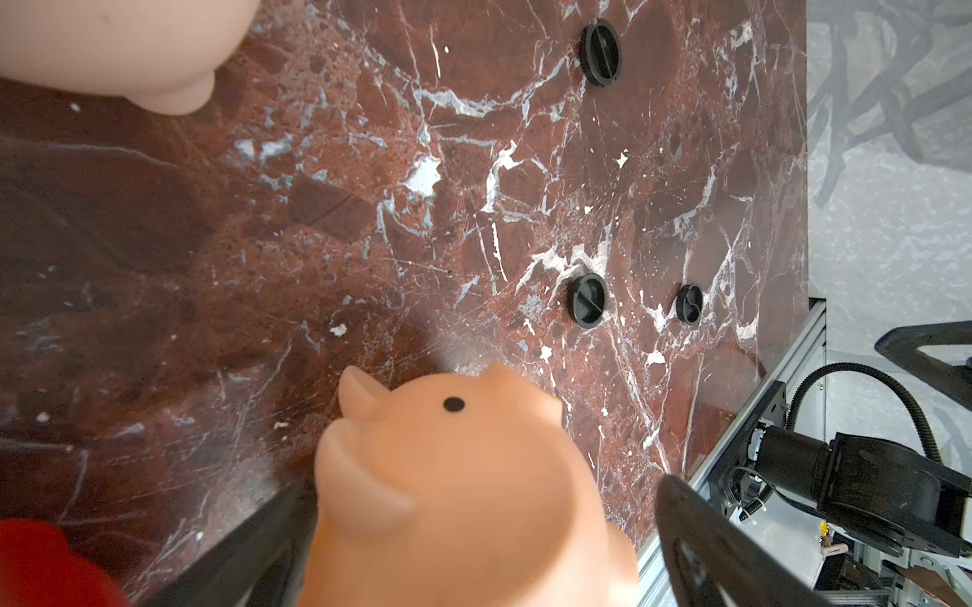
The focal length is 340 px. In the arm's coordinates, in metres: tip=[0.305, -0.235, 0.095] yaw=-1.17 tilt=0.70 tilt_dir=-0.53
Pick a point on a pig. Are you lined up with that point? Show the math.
Pig: at (466, 486)
Going straight down, the gripper lands at: (386, 403)
Error right in the picture ≈ -0.007 m (measured parallel to the ground, though from here the point appears right of the landing spot)
Error up in the picture ≈ 0.006 m (measured parallel to the ground, though from here the point appears below the landing spot)
Picture right, in the arm's axes = (cos(yaw), sin(yaw)) = (cos(-1.17), sin(-1.17)) = (0.390, -0.921)
Picture up, in the arm's axes = (-sin(yaw), cos(yaw)) = (0.921, 0.390)
Move = error right · picture right + error up · picture up = -0.007 · (0.390, -0.921) + 0.006 · (0.921, 0.390) = (0.003, 0.009) m
New position = tip + move = (0.305, -0.235) + (0.003, 0.009) = (0.308, -0.226) m
Distance to move = √(0.003² + 0.009²) = 0.009 m
Lined up (within 0.02 m)? 0.009 < 0.02, so yes
